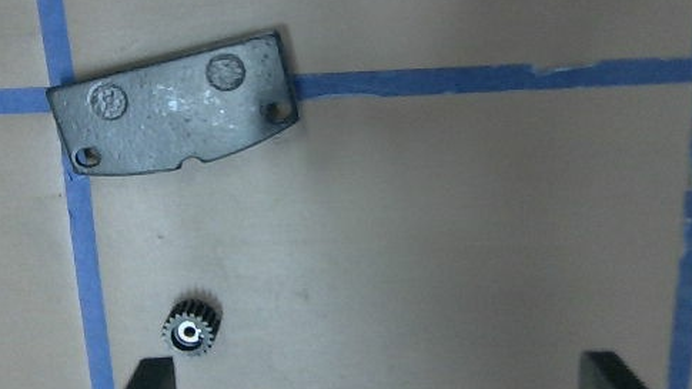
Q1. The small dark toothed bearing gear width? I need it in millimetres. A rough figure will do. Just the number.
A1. 21

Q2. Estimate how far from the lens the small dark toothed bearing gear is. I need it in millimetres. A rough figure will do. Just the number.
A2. 265

